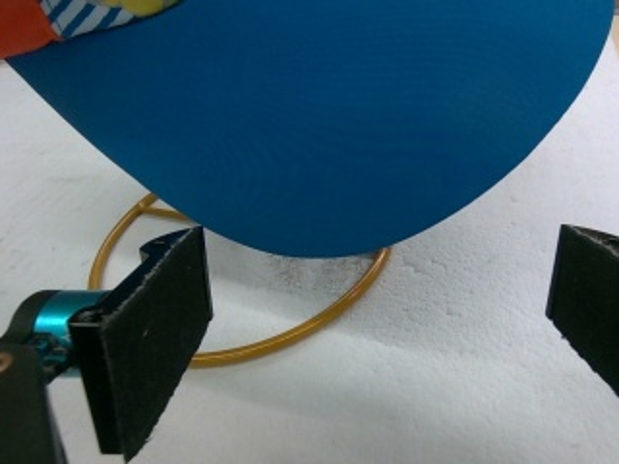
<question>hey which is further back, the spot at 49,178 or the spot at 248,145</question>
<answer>The spot at 49,178.</answer>
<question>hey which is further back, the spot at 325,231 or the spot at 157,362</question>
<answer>The spot at 325,231.</answer>
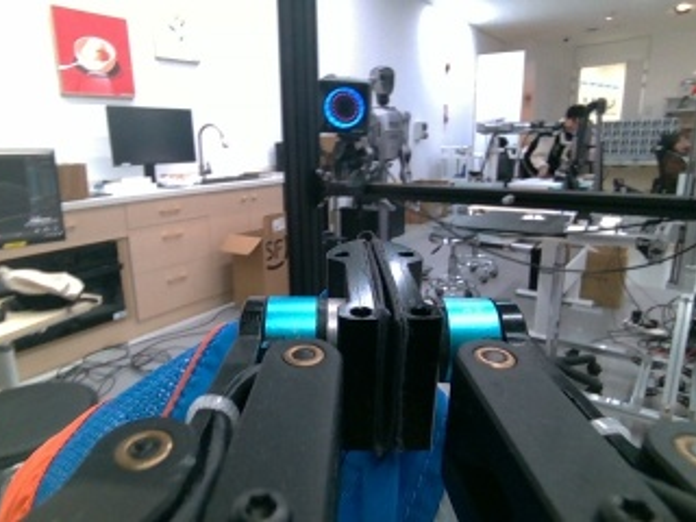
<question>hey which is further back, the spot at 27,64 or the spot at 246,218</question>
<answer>The spot at 246,218.</answer>
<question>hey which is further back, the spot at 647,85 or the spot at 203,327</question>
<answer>The spot at 647,85.</answer>
